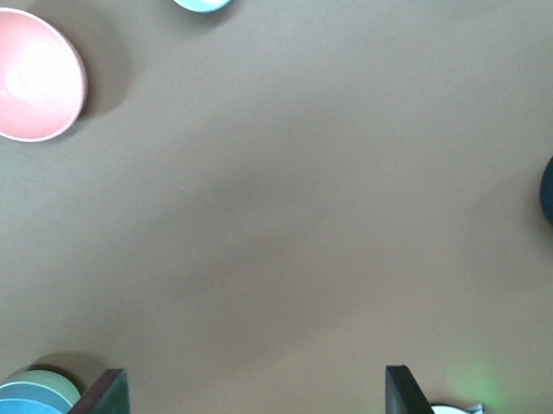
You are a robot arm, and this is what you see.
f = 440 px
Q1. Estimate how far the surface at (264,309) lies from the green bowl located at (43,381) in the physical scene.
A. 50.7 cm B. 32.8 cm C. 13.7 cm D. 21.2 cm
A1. B.

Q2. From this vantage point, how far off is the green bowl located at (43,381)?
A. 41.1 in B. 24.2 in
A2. B.

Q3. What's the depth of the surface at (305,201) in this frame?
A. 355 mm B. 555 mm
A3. B.

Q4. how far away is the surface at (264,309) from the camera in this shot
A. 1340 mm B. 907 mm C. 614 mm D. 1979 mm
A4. C.

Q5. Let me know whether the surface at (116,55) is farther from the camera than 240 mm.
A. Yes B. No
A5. A.

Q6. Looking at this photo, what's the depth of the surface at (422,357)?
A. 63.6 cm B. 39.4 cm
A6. A.

